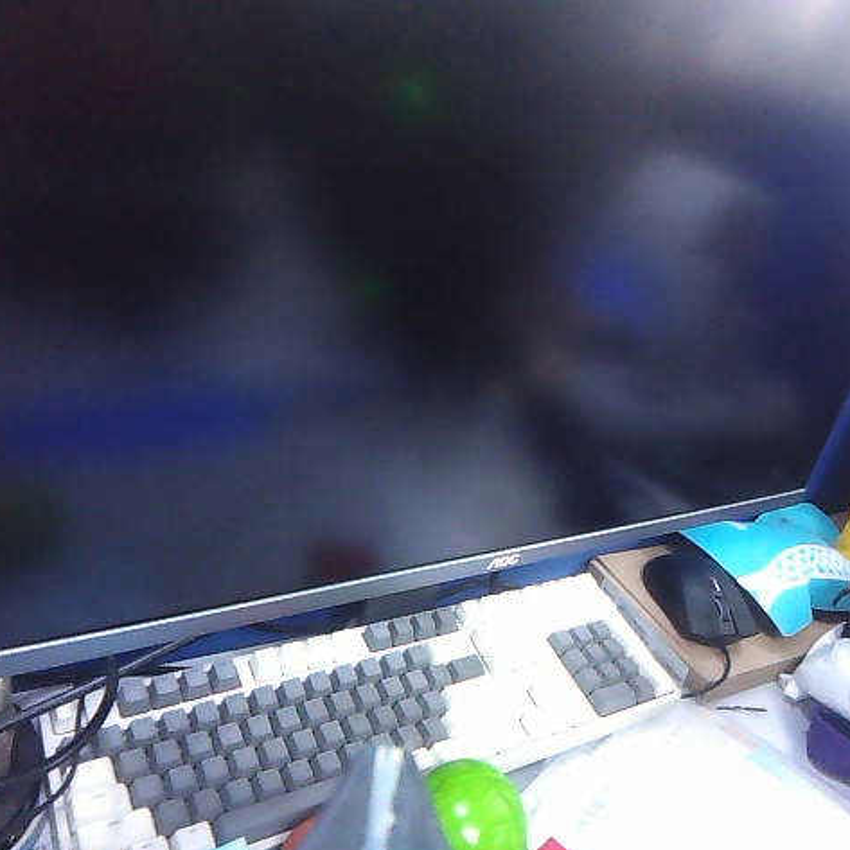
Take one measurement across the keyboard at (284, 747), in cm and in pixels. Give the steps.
Real size ≈ 43.3 cm
Edges: (60, 800), (654, 660)
Size in the image = √((654 - 60)² + (800 - 660)²) = 610 px
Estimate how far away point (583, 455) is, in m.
0.50
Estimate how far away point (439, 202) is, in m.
0.35
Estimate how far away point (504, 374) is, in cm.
43.0
